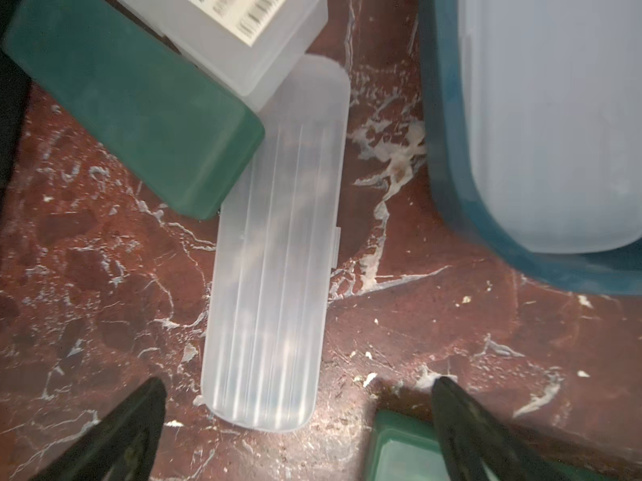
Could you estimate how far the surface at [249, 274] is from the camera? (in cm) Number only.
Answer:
18.2
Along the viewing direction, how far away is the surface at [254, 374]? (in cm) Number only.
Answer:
18.0
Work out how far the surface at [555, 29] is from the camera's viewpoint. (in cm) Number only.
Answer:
15.4
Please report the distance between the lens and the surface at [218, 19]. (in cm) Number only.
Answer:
14.7
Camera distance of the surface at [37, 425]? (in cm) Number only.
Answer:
19.2
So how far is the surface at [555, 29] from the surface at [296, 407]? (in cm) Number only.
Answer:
25.2
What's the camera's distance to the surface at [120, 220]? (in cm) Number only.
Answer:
19.1
